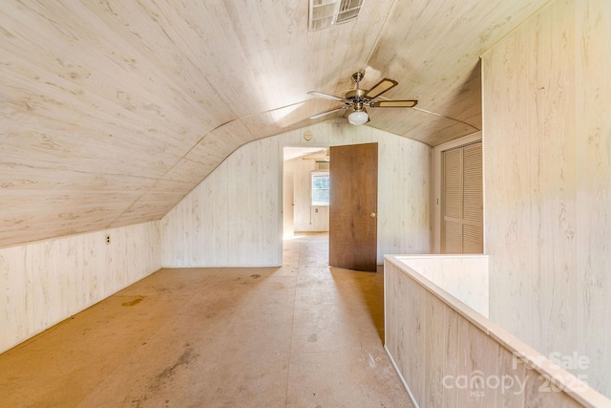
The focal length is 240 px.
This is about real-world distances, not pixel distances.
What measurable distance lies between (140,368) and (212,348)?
48cm

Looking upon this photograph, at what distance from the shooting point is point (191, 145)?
8.66 ft

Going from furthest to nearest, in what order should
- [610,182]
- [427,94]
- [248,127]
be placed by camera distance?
1. [248,127]
2. [427,94]
3. [610,182]

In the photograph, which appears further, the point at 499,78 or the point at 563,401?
the point at 499,78

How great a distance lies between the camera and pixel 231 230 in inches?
157

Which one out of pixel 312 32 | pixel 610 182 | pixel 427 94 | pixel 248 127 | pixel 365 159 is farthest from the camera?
pixel 365 159

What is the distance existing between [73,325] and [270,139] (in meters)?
3.22

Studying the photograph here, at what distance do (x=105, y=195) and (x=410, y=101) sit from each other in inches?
120

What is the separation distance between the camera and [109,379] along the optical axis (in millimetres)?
1606

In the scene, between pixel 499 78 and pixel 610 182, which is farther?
pixel 499 78

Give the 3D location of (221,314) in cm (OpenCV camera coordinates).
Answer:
(-87, 114, 245)

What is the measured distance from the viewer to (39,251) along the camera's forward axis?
7.03 feet

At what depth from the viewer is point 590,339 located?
130 cm

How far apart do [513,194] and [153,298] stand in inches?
146

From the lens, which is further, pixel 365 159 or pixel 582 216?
pixel 365 159

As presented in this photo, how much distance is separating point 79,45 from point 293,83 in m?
1.55

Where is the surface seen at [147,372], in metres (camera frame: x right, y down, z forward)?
(-1.11, 1.18, 1.67)

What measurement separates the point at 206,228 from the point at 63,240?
1.77 metres

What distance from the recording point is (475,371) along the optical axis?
899 millimetres

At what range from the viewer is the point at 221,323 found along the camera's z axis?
90.2 inches

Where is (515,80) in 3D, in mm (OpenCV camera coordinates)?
(1497, -880, 1704)

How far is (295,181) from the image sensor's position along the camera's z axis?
24.0ft

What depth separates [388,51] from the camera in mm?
2037
